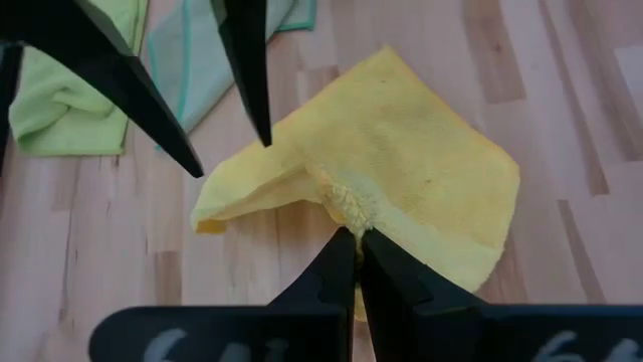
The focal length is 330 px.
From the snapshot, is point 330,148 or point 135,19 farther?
point 135,19

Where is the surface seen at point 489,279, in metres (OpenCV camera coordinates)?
(0.140, 0.080, 0.275)

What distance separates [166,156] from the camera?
1.145 feet

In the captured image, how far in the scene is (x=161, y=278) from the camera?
316mm

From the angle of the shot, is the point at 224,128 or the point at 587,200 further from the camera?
the point at 224,128

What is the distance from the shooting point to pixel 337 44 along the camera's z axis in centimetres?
35.3

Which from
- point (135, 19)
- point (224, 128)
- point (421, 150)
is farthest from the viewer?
point (135, 19)

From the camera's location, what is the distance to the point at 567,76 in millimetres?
309

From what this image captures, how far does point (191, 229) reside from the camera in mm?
324

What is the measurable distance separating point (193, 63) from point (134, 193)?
0.16 m

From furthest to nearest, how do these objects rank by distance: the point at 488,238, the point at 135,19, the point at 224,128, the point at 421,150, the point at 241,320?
1. the point at 135,19
2. the point at 224,128
3. the point at 421,150
4. the point at 488,238
5. the point at 241,320

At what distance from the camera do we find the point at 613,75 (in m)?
0.30

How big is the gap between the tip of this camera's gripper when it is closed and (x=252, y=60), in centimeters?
7.7

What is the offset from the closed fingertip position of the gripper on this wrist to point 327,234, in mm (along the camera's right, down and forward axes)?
(-8, 28, 194)

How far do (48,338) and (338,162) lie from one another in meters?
0.33

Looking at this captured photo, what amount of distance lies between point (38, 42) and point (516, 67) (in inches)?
14.22

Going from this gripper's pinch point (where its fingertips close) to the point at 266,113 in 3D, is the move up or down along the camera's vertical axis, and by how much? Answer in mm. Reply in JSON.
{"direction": "up", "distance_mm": 48}

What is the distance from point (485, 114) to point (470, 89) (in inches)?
1.14

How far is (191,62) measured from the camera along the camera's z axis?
368 millimetres

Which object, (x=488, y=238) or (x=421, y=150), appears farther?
(x=421, y=150)

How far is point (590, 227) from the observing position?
0.27 meters

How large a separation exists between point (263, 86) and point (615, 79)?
0.35 metres

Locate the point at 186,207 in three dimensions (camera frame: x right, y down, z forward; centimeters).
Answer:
(-14.1, 2.4, 33.1)

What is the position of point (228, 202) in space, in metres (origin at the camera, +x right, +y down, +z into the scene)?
(-0.087, 0.017, 0.296)

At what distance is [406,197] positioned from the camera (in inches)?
11.61

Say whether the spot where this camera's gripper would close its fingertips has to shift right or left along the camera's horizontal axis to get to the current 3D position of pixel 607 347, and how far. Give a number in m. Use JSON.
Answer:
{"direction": "right", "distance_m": 0.021}

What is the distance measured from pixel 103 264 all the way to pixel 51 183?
121mm
